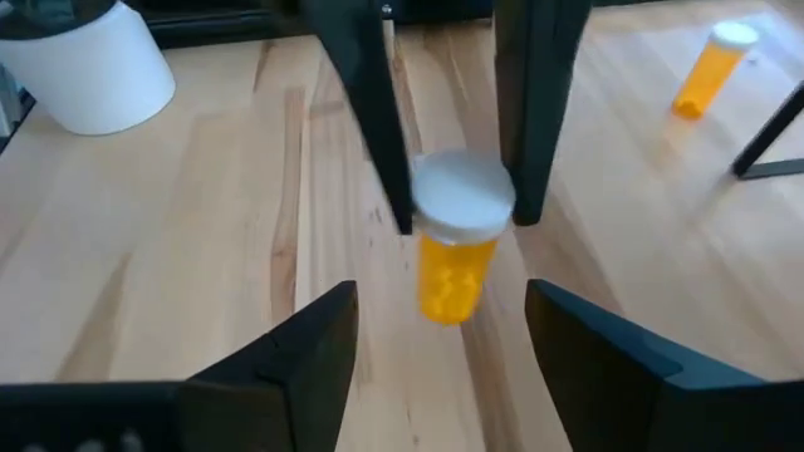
The orange bottle located at [733, 38] vs the white cap located at [465, 195], which is nearer the lens?
[A] the orange bottle
[B] the white cap
B
Check whether the width of the white cap located at [465, 195] is under 6 centimetres.
[A] No
[B] Yes
B
Does a 5 centimetres opening suffice to grasp the orange bottle located at [733, 38] across its width?
[A] Yes
[B] No
A
